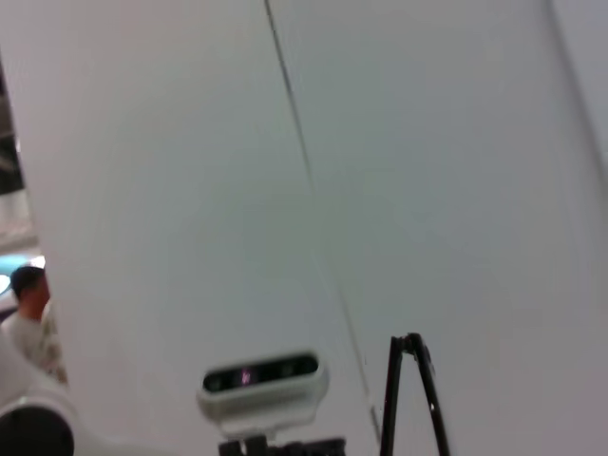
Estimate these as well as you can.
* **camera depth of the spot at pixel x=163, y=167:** 83.6 cm.
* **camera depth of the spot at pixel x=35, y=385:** 52.4 cm.
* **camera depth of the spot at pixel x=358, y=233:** 81.8 cm.
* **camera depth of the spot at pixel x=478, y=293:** 80.5 cm.
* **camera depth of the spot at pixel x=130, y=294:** 81.5 cm.
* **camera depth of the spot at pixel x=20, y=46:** 87.0 cm.
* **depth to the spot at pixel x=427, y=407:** 78.5 cm.
